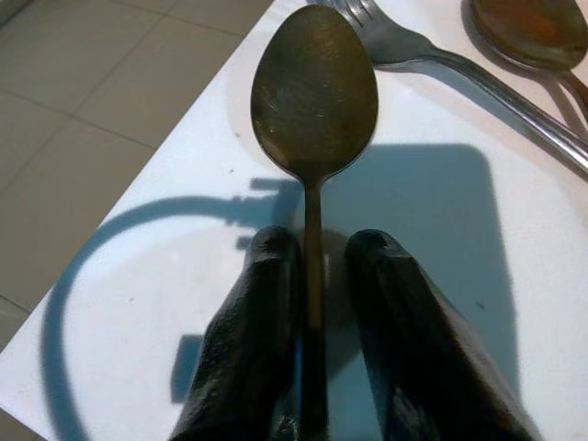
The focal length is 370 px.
### Estimate the real-world distance between the fork located at (458, 68) and the dark metal spoon located at (314, 102).
~2.0 inches

### What's the distance from my viewpoint to the fork located at (458, 68)?
~4.9 inches

### Distance of the point at (505, 363) relative to the point at (459, 181)?
~2.0 inches

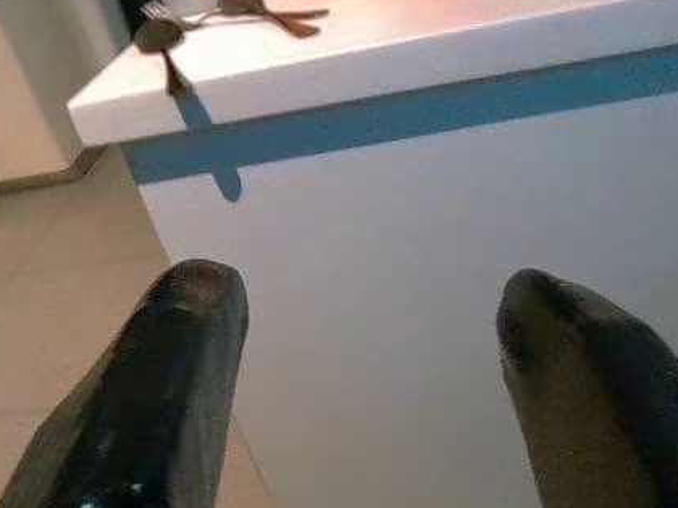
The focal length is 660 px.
### Estimate the real-world distance between the point at (339, 205) and the fork located at (184, 21).
~9.0 inches

### What's the distance from my viewpoint to the fork located at (184, 21)?
~22.4 inches

### Distance of the point at (467, 66) relative to the point at (588, 13)?
~3.0 inches

